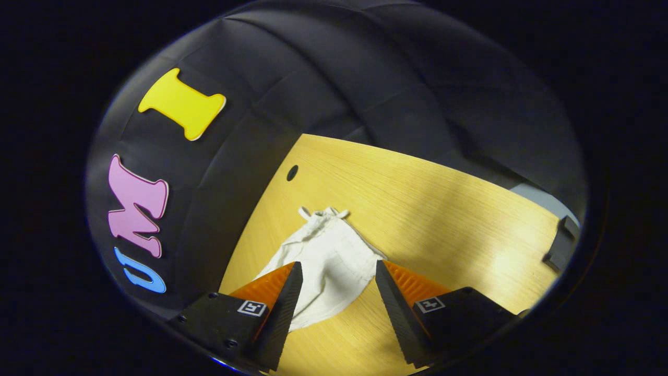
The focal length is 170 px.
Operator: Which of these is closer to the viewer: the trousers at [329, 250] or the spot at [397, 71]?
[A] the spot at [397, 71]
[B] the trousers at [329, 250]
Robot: [B]
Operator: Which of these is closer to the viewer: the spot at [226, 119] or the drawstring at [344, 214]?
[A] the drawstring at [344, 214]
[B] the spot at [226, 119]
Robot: [A]
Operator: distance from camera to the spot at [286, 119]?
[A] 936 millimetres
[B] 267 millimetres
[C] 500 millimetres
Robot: [C]
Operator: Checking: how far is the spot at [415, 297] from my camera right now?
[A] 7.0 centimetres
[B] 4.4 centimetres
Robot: [A]
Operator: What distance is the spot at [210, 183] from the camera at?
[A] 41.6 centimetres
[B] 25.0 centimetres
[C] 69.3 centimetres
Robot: [A]
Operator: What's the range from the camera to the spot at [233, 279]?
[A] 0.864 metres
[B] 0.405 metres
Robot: [B]
